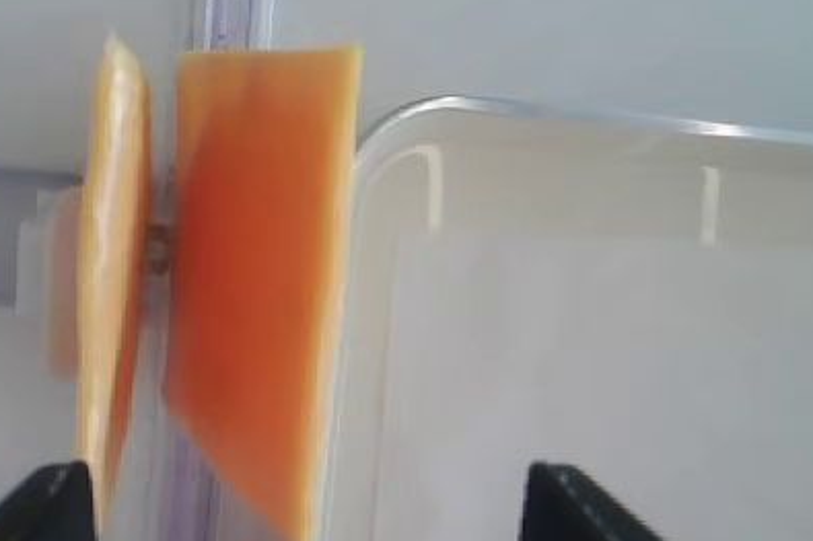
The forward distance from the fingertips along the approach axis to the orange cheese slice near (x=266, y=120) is 8 cm.
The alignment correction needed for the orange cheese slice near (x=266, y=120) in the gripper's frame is 1 cm to the left and 3 cm up.
